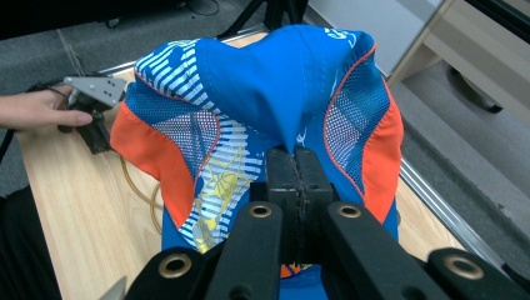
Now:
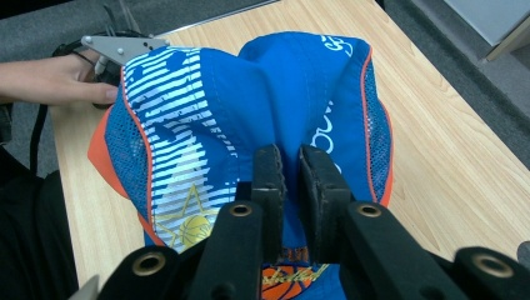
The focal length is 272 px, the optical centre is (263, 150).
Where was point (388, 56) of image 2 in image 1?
hidden
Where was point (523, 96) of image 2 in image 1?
[412, 113]
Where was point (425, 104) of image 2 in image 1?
hidden
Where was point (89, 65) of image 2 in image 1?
[62, 97]
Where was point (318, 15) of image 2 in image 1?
hidden
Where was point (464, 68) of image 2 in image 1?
hidden
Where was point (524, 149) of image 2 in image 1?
[417, 153]
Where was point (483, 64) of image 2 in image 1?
hidden
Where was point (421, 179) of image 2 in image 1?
hidden
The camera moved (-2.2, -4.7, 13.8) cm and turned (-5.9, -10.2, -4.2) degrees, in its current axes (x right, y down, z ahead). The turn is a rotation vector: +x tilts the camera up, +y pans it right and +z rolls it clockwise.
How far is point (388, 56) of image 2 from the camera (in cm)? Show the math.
In image 1: hidden, so can't triangulate
Depth ~ 46.5 cm
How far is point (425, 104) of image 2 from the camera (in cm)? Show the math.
In image 1: hidden, so can't triangulate
Depth ~ 42.7 cm
